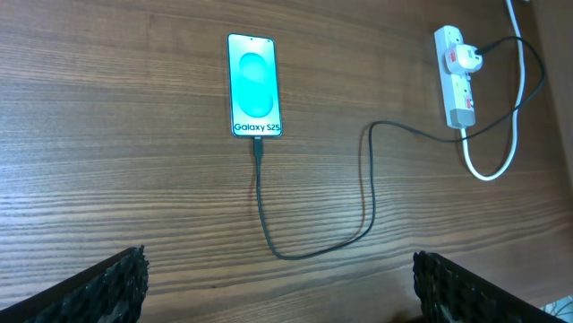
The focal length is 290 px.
Q1. Measured horizontally, which is nearer the right border of the photo: the socket or the phone?
[1] the phone [2] the socket
A1. [2] the socket

Q2. If the photo were flipped vertically, which side would the socket be on, right or left?
[1] left [2] right
A2. [2] right

